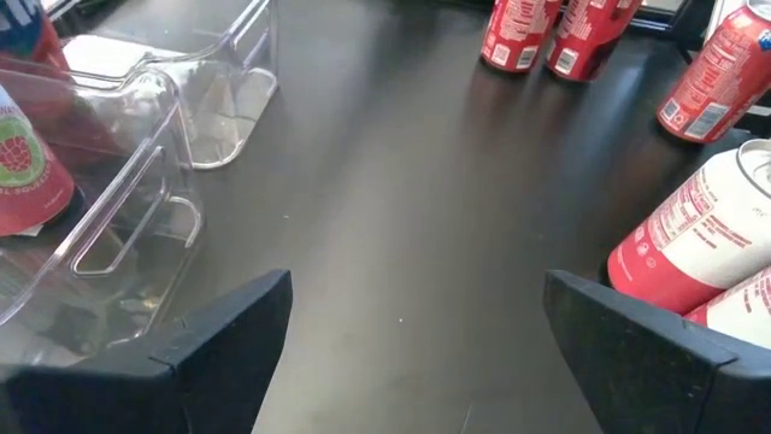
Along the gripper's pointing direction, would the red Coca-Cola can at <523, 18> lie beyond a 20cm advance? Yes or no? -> yes
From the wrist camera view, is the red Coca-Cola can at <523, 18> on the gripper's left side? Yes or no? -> no
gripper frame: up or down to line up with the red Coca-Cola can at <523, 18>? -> up
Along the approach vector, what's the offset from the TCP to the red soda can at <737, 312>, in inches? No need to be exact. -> 3in
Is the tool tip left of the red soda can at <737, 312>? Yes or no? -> yes
